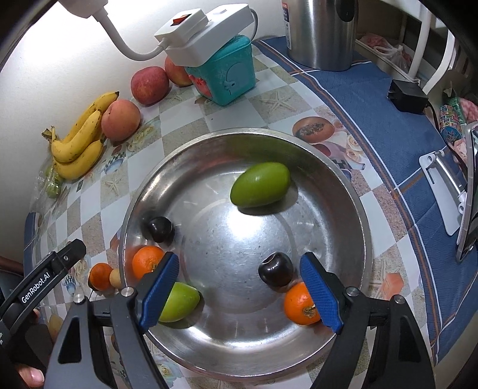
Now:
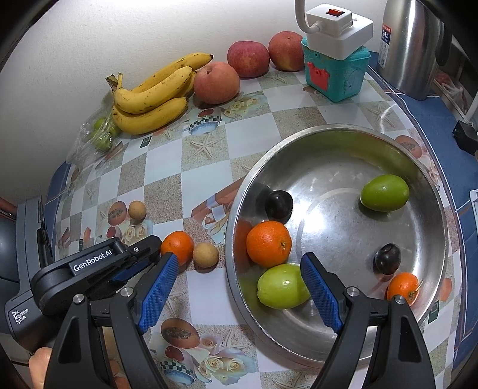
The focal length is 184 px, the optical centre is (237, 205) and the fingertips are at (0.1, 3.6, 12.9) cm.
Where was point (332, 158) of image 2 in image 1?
[211, 169]
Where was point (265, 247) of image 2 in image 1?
[141, 270]
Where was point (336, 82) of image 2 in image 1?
[214, 86]
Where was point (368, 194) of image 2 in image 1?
[238, 191]
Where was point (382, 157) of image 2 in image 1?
[264, 152]
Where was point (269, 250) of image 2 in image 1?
[143, 272]
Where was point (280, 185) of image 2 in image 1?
[163, 209]
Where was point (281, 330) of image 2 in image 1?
[176, 341]
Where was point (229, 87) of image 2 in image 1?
[125, 123]
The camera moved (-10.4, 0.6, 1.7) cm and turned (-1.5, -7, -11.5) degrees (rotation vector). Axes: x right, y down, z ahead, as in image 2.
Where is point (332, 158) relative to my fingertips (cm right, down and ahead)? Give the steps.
Match in image 1: (211, 169)
Lens distortion: too large to triangulate
Estimated depth ≈ 17.6 cm
Right of the camera ≈ 10.3 cm
Down from the camera ≈ -5.1 cm
From the fingertips = (right, down, depth) − fingertips = (10.3, -5.1, 17.6) − (0.1, 3.6, 12.9) = (10.2, -8.7, 4.7) cm
Would the fingertips close on that exact spot? no
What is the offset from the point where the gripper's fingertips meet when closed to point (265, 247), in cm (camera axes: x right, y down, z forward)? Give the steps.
Match in image 1: (141, 270)
Lens distortion: too large to triangulate
Estimated depth ≈ 14.2 cm
Right of the camera = (x − centre x) × depth ÷ focal length = (265 − 237) × 14.2 ÷ 184 = 2.2 cm
Down from the camera = (y − centre y) × depth ÷ focal length = (247 − 205) × 14.2 ÷ 184 = 3.2 cm
From the fingertips = (right, down, depth) − fingertips = (2.2, 3.2, 14.2) − (0.1, 3.6, 12.9) = (2.1, -0.4, 1.3) cm
Would the fingertips close on that exact spot? maybe
